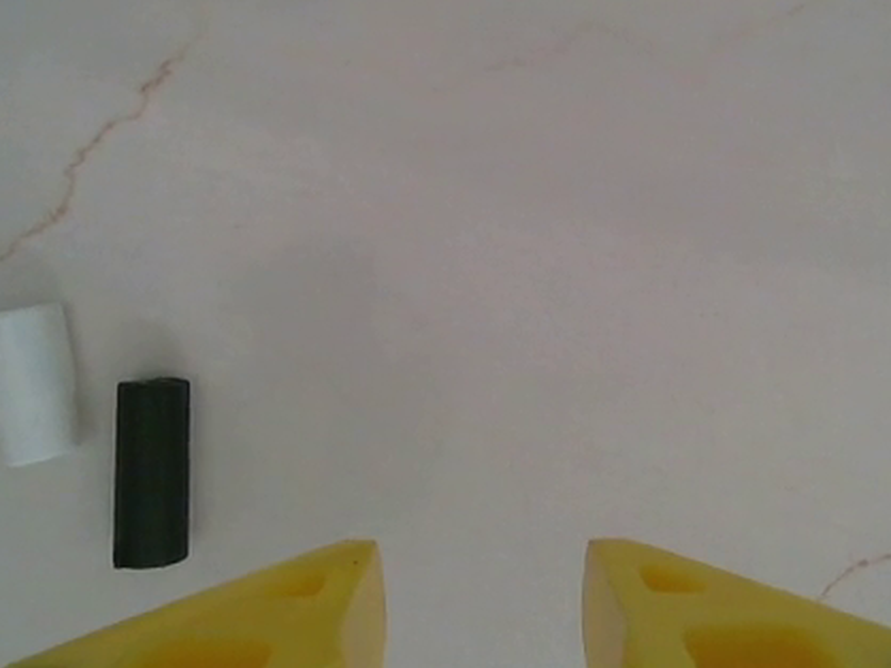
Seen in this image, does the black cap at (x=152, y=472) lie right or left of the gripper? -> left
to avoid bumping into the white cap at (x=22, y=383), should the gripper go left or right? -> right
